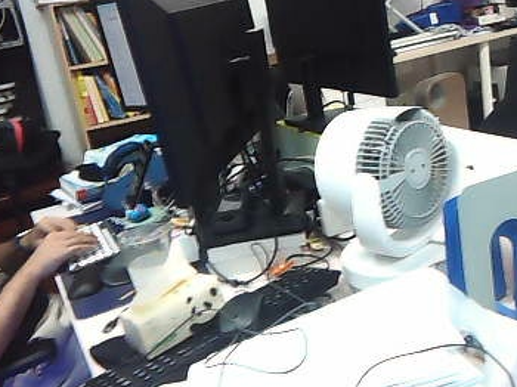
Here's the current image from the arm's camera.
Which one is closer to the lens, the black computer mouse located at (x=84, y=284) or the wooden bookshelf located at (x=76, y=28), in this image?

That's the black computer mouse.

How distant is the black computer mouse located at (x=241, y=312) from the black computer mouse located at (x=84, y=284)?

I'd say 20.1in.

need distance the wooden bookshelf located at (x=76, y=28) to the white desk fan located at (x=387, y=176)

87.1in or so.

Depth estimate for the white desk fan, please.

About 40.2in.

